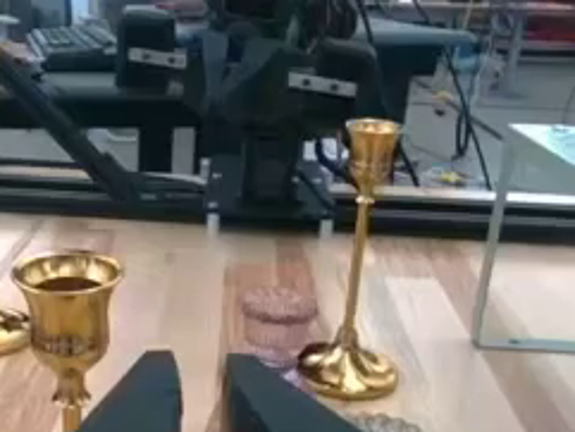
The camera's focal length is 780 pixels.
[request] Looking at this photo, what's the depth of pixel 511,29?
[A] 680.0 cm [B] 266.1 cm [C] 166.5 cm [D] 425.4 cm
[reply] [D]
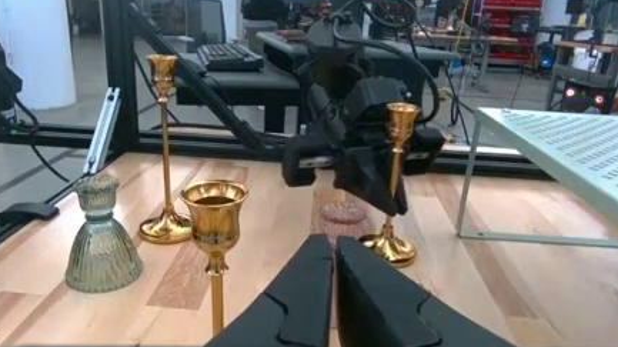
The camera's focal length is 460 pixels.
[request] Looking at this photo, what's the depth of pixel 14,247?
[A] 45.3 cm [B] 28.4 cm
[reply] [A]
